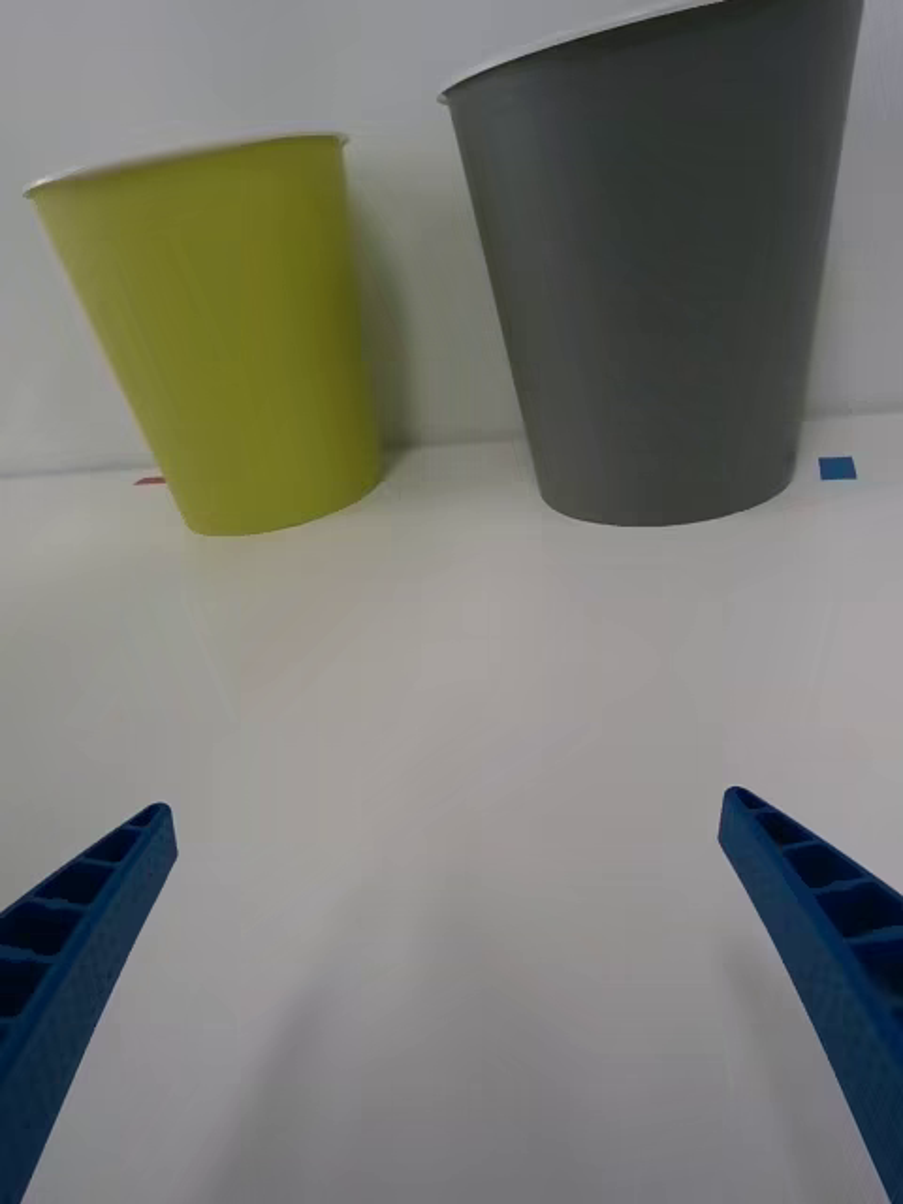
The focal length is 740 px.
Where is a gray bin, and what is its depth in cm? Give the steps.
Position in the image: (657, 285)
Edges: (486, 263), (824, 263)
Size in pixels = 824 − 486 = 338 px
True size ≈ 17.2 cm
Distance = focal length × true size / size in pixels = 740 × 17.2 / 338 = 37.7 cm
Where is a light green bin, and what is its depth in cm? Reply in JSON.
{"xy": [237, 339], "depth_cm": 45.2}
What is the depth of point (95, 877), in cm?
12.8
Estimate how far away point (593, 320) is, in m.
0.366
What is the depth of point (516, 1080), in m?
0.169
